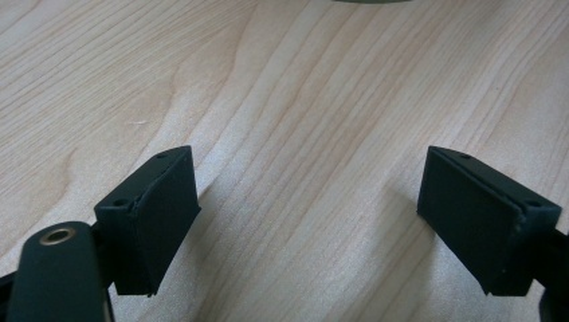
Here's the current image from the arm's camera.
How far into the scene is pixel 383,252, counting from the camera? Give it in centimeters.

9.5 cm

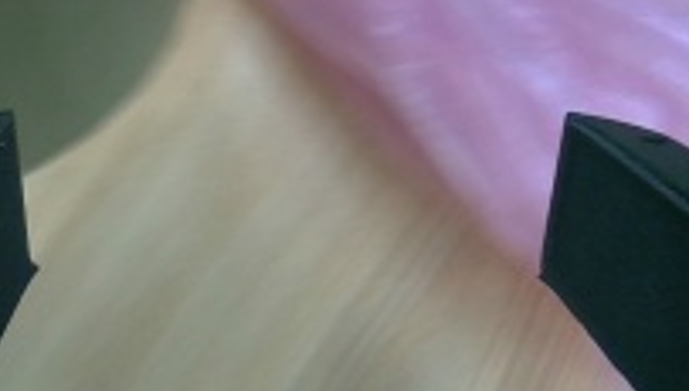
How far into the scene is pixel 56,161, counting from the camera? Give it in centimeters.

17.7 cm

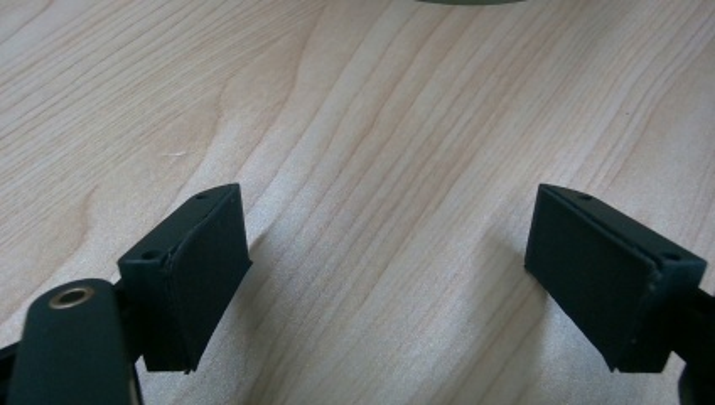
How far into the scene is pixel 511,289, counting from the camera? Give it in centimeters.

9.8 cm

